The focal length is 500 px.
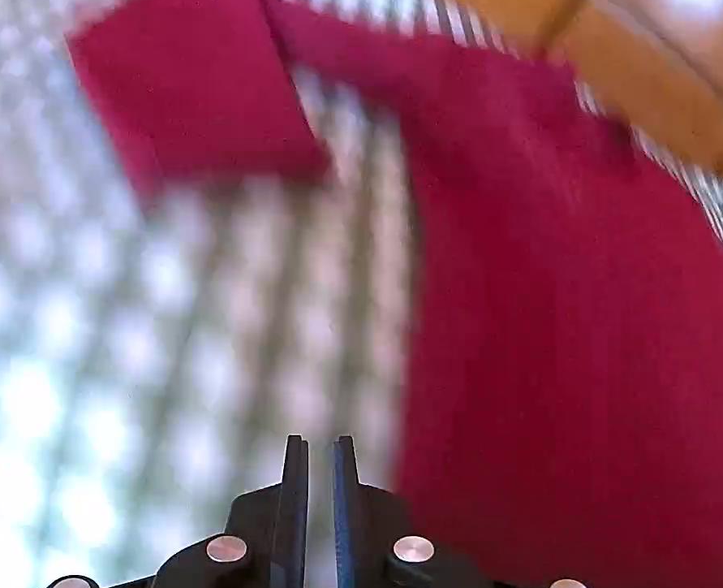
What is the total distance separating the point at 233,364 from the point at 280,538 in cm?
9.4

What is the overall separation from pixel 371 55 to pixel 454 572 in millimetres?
307

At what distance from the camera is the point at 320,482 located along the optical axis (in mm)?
149

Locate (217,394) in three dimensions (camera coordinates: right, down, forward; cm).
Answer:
(-4.7, 3.2, 15.4)

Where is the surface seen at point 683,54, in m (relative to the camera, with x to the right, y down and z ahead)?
(0.462, -0.343, 0.537)

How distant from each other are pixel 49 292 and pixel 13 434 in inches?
2.02

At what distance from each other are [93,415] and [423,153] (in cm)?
22.9

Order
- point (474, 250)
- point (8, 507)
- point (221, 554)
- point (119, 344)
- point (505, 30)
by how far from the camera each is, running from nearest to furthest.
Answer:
point (221, 554), point (8, 507), point (119, 344), point (474, 250), point (505, 30)

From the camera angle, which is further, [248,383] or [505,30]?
[505,30]

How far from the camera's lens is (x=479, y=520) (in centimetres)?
15.3

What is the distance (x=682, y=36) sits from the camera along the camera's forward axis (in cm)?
51.7

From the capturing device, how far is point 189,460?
0.452ft

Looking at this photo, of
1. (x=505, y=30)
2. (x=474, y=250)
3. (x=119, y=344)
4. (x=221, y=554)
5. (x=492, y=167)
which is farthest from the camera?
(x=505, y=30)

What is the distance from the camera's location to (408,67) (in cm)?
30.4

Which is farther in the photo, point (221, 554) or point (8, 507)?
point (8, 507)

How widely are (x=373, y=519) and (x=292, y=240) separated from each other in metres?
0.14

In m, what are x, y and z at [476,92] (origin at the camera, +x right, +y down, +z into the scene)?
(0.080, -0.137, 0.312)

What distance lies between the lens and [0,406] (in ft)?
0.39

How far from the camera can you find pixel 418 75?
0.998 ft

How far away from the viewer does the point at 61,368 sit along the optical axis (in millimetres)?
135

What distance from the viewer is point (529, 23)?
0.55 meters

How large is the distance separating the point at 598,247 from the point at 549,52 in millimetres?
437

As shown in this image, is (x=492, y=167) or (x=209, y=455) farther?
(x=492, y=167)
